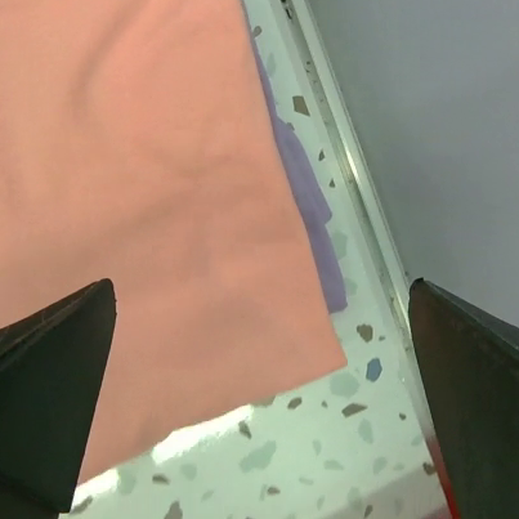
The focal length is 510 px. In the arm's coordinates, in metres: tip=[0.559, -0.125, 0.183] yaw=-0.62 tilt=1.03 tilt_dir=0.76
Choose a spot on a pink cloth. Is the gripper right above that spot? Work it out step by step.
Pink cloth: pixel (56, 119)
Where the gripper would land: (186, 294)
Gap right in the image ≈ -0.070 m
Gap up in the image ≈ 0.090 m
Image right, in the arm's axes = (cos(yaw), sin(yaw)) = (cos(-0.62), sin(-0.62)) = (0.814, -0.581)
Image up, in the arm's axes = (-sin(yaw), cos(yaw)) = (0.581, 0.814)
Move = gap right × image right + gap up × image up = -0.070 × (0.814, -0.581) + 0.090 × (0.581, 0.814) = (-0.005, 0.114) m
New position = tip + move = (0.559, -0.125) + (-0.005, 0.114) = (0.554, -0.011) m
Distance to move = √((-0.005)² + 0.114²) = 0.114 m
Lined up (within 0.02 m)? 0.114 ≥ 0.02, so no
